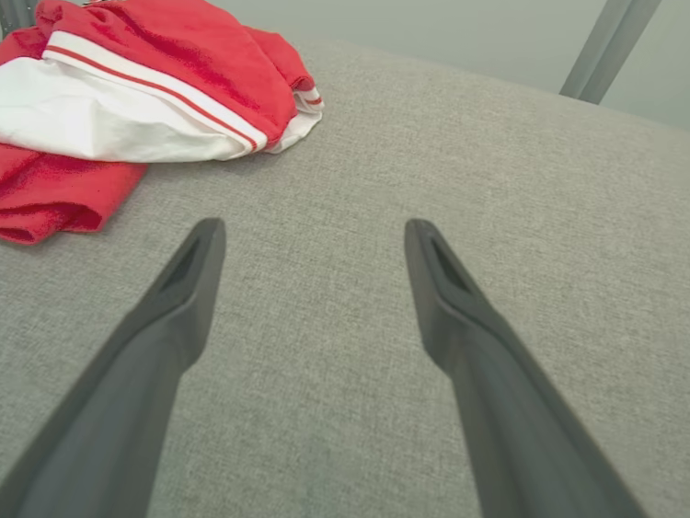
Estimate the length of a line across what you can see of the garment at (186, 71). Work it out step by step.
True span ≈ 17.8 cm
Edge pixels: (7, 62), (311, 78)
Span in pixels = √((311 − 7)² + (78 − 62)²) = 304 px
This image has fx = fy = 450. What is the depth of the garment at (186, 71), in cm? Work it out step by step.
Depth = focal length × true span ÷ span in pixels = 450 × 17.8 ÷ 304 = 26.3 cm
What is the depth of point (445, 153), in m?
0.29
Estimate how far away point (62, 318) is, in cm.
17.8
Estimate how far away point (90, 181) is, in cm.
20.7
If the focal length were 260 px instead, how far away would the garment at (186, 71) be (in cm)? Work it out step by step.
Depth = focal length × true span ÷ span in pixels = 260 × 17.8 ÷ 304 = 15.2 cm
